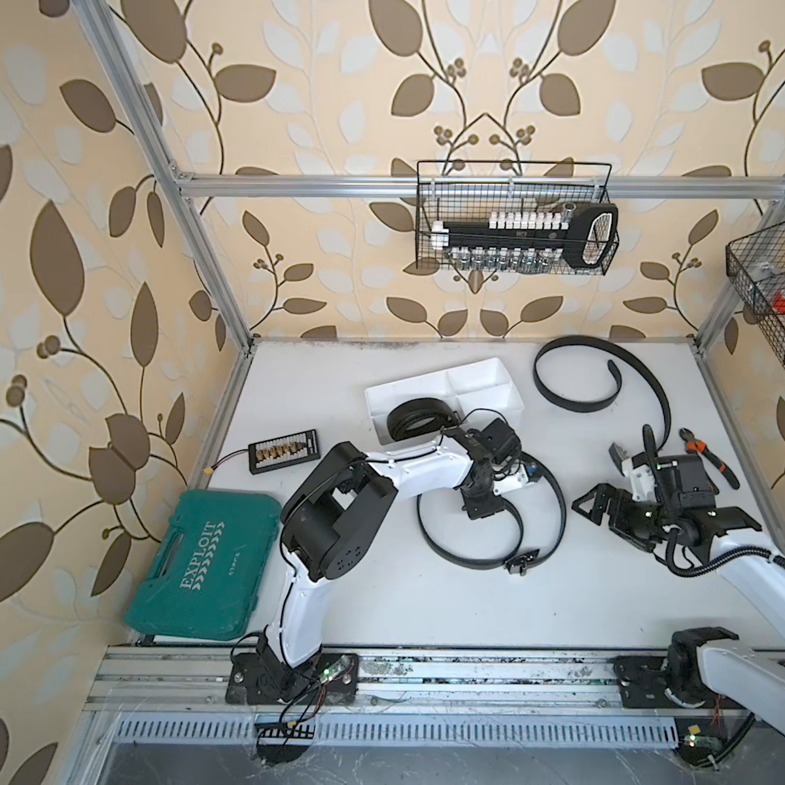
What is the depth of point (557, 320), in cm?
121.6
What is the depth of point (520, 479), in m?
0.86
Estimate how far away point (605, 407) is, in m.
1.10
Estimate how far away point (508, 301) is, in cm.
117.2
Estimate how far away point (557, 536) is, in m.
0.90
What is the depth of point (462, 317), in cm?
121.3
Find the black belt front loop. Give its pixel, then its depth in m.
(412, 418), 0.955 m
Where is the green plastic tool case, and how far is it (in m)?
(211, 591), 0.806 m
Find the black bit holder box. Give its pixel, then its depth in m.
(269, 456), 0.997 m
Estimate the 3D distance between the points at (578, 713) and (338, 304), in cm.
95.5
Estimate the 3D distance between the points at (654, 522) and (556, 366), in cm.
52.2
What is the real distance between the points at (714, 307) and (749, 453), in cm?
35.8
